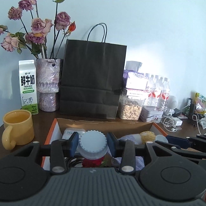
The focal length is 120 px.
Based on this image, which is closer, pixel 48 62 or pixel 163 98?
pixel 48 62

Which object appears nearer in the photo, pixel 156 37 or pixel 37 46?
pixel 37 46

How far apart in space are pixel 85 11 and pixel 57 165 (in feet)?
2.090

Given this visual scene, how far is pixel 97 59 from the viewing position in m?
0.462

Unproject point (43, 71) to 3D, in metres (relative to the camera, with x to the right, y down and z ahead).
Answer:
(-0.241, -0.130, 0.429)

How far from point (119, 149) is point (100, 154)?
38 millimetres

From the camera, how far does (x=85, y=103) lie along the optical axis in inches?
20.03

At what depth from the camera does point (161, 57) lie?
1.909ft

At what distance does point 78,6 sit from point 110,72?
1.274ft

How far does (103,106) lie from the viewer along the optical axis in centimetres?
51.8

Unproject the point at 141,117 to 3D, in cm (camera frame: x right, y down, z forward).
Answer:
(19.1, 7.2, 56.8)

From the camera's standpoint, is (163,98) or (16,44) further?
(163,98)

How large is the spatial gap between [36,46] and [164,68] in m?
0.668

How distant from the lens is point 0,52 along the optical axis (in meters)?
0.461

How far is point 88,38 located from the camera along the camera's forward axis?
1.660 ft

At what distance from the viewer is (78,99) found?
0.501 m

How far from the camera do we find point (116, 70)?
0.473 m
